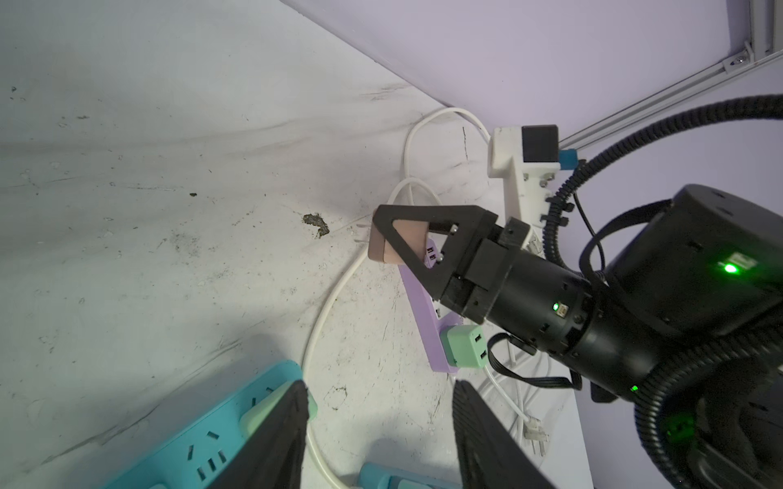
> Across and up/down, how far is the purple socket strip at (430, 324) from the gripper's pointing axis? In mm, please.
Right 59 millimeters; down 156 millimeters.
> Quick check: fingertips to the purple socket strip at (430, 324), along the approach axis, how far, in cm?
Around 20.3 centimeters.
